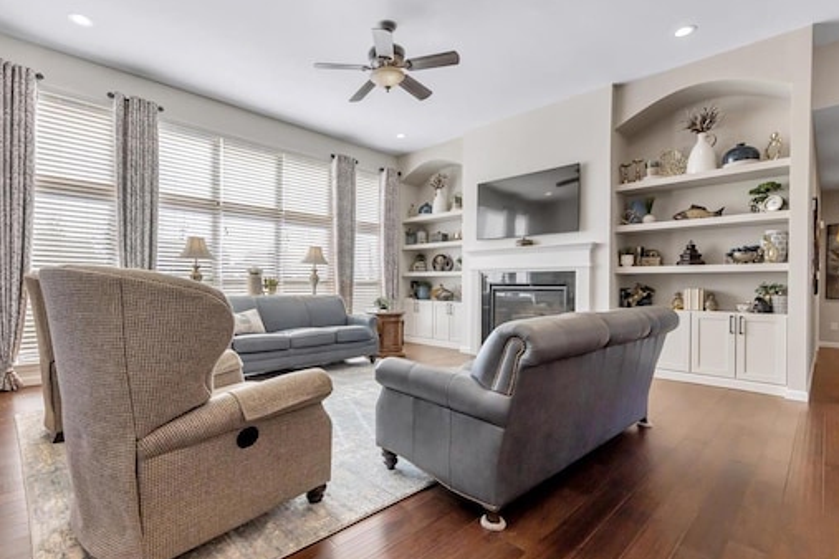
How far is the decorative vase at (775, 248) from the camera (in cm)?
399.9
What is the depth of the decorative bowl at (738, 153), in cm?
412.1
